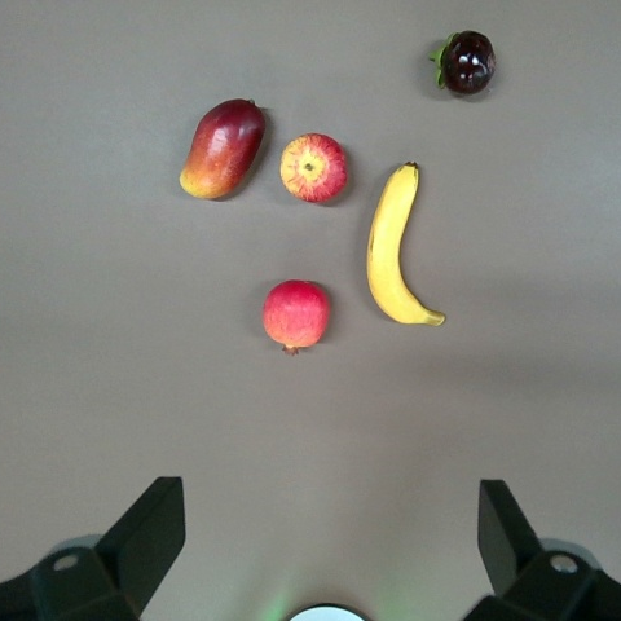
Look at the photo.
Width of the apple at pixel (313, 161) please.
A grasp on the apple at pixel (313, 161) requires a jaw opening of about 0.069 m.
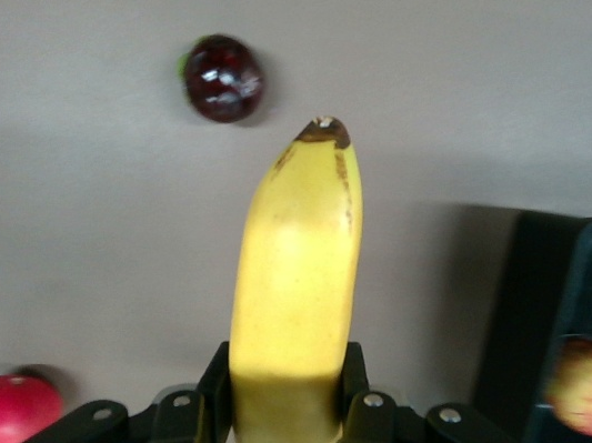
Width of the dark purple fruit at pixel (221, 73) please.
A grasp on the dark purple fruit at pixel (221, 73) requires a jaw opening of about 0.054 m.
